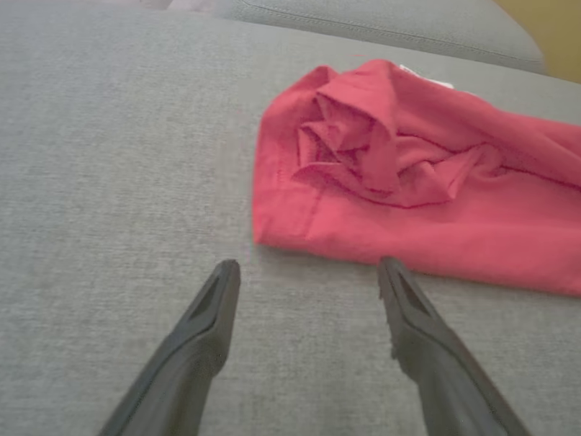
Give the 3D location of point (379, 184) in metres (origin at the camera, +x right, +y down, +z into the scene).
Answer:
(0.041, -0.015, 0.160)

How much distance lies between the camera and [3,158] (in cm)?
17.0

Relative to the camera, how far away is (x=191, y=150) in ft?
0.613

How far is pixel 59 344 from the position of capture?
119 mm

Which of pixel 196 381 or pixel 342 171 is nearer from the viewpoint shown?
pixel 196 381

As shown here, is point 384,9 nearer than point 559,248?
No

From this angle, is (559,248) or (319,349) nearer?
(319,349)

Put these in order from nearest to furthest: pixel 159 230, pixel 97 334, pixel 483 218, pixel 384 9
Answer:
pixel 97 334 < pixel 159 230 < pixel 483 218 < pixel 384 9

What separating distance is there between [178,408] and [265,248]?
9.3cm

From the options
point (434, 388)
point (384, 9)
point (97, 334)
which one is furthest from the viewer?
point (384, 9)

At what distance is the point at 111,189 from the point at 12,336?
71 millimetres

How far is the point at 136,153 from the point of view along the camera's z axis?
0.181 metres

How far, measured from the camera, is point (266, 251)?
15.2 centimetres

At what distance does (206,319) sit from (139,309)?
0.062 meters

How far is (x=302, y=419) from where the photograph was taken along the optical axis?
0.372ft

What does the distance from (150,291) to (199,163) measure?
0.238 ft

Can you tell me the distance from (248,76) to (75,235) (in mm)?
158

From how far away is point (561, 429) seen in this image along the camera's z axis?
120mm

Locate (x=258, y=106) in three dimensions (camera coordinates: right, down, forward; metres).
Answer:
(-0.019, -0.069, 0.223)

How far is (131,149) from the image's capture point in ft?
0.599

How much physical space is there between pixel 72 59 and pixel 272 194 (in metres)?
0.185

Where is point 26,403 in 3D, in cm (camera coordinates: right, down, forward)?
(-8.3, 5.8, 10.7)

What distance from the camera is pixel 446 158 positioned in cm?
19.1
